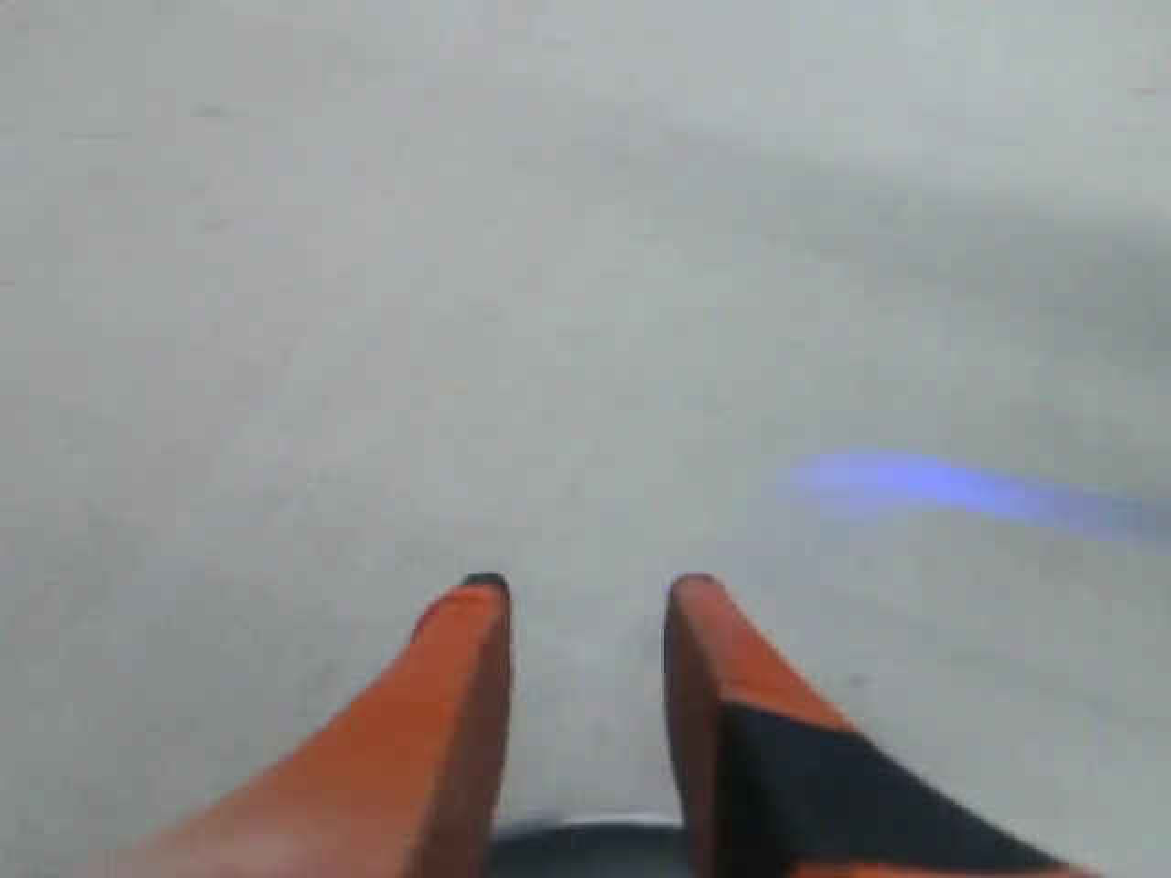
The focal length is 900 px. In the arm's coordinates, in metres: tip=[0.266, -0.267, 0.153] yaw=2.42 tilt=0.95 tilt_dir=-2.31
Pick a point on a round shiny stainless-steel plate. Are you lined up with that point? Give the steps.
Round shiny stainless-steel plate: at (628, 845)
Going straight down, the gripper lands at: (576, 828)
Error right in the image ≈ 0.013 m
Error up in the image ≈ -0.004 m
Image right, in the arm's axes = (cos(yaw), sin(yaw)) = (cos(2.42), sin(2.42)) = (-0.751, 0.661)
Image up, in the arm's axes = (-sin(yaw), cos(yaw)) = (-0.661, -0.751)
Move = error right × image right + error up × image up = 0.013 × (-0.751, 0.661) + (-0.004) × (-0.661, -0.751) = (-0.007, 0.012) m
Target = tip + move = (0.266, -0.267) + (-0.007, 0.012) = (0.259, -0.255) m
Distance to move = √((-0.007)² + 0.012²) = 0.014 m
Lined up (within 0.02 m)? 0.014 < 0.02, so yes
